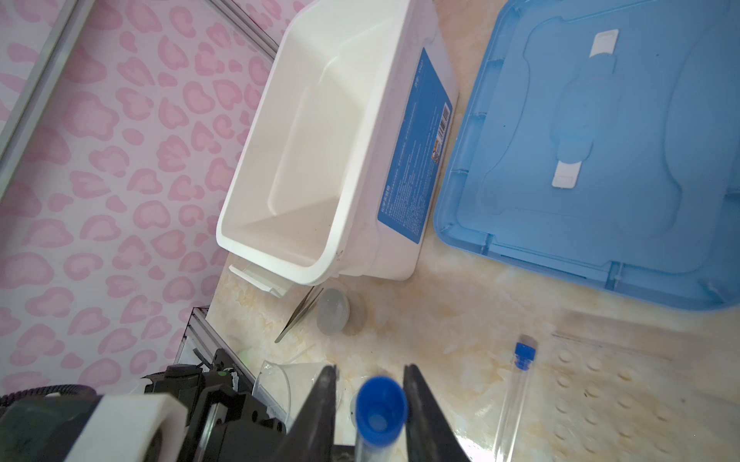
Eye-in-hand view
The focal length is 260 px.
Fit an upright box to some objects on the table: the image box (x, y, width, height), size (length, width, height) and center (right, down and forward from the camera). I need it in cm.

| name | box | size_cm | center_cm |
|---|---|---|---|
| small gray cap | [316, 288, 34, 47] | [5.9, 5.9, 1.8] | [-5.3, 11.5, 39.4] |

